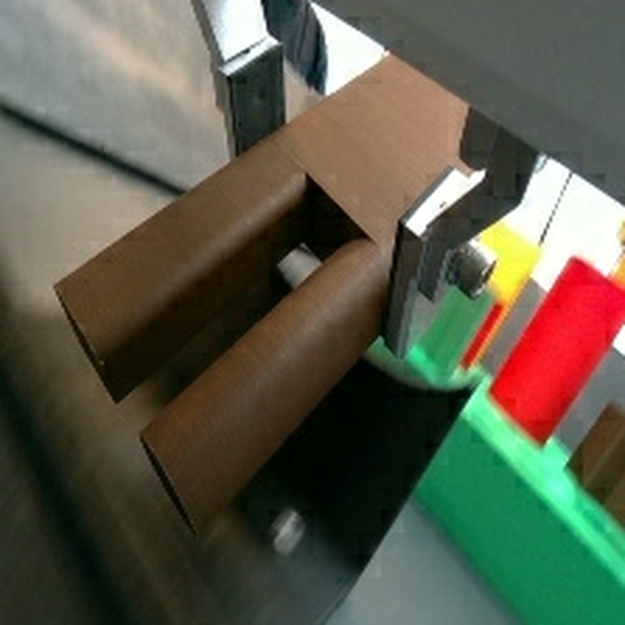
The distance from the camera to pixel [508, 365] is 331mm.
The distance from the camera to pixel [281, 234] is 143mm.
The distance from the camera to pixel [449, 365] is 271mm.
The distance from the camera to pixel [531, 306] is 535mm.
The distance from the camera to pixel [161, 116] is 381mm.
